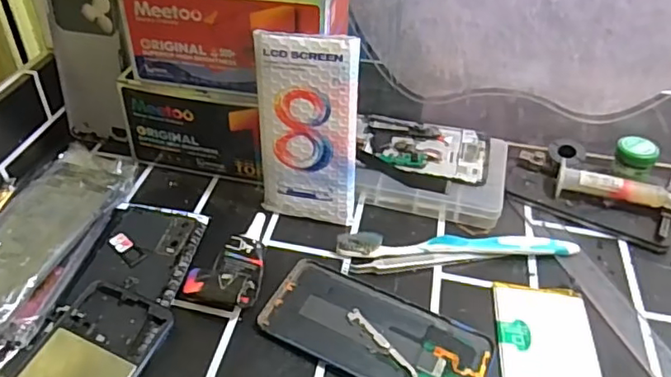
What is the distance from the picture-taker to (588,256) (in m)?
0.481

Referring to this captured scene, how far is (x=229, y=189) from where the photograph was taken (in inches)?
20.79

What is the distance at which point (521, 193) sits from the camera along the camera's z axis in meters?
0.526

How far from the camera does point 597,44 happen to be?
484 mm

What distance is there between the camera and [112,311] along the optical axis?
41.3 cm

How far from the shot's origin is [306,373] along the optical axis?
39.5 cm

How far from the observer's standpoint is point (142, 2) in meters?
0.431

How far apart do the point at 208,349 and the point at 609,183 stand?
352mm

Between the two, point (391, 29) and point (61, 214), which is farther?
point (391, 29)

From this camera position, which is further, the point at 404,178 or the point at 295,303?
the point at 404,178

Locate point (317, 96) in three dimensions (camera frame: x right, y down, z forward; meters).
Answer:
(-0.016, -0.072, 0.432)

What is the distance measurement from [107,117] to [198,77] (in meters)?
0.156

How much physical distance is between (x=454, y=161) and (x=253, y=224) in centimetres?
18.8

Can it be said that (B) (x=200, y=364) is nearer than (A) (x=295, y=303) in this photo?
Yes

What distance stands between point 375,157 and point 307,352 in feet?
0.622

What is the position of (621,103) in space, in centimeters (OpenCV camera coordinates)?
(24.3, -7.6, 51.4)

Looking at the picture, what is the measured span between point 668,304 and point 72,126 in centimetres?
55.3

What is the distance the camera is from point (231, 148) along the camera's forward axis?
20.00 inches

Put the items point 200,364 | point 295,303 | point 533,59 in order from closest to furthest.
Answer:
point 200,364, point 295,303, point 533,59

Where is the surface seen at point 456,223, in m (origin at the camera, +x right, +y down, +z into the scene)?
(0.100, 0.027, 0.503)

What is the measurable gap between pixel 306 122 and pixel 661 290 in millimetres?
290

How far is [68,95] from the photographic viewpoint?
55.5 cm

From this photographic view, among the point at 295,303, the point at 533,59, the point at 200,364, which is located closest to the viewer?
the point at 200,364
